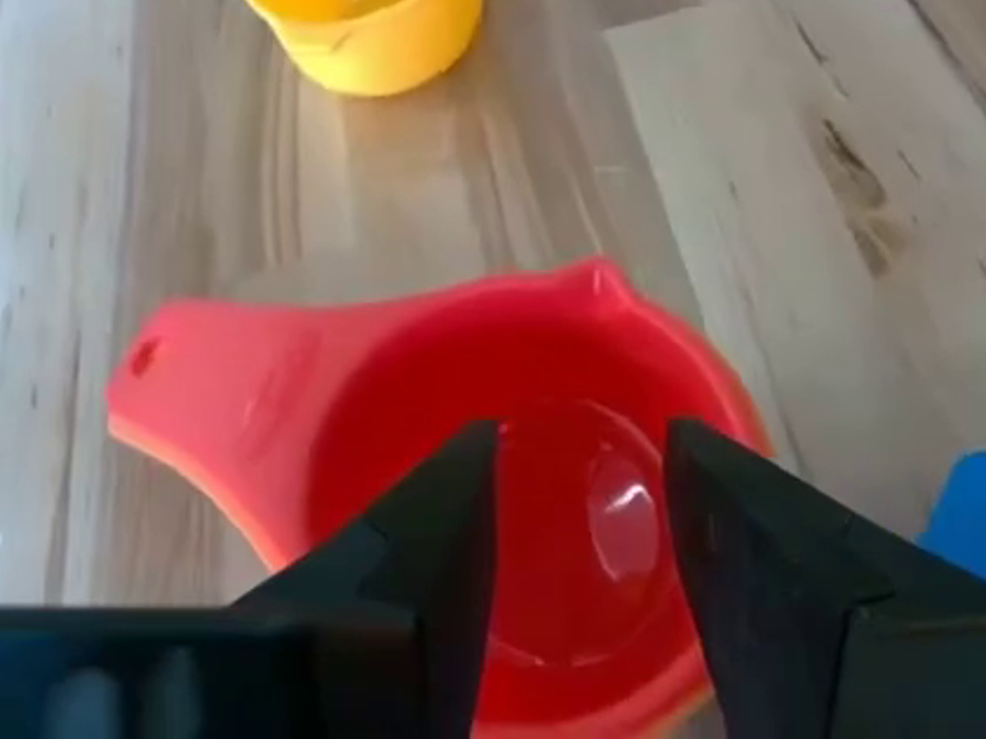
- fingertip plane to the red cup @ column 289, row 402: 0.034 m
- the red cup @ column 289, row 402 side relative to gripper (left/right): Left
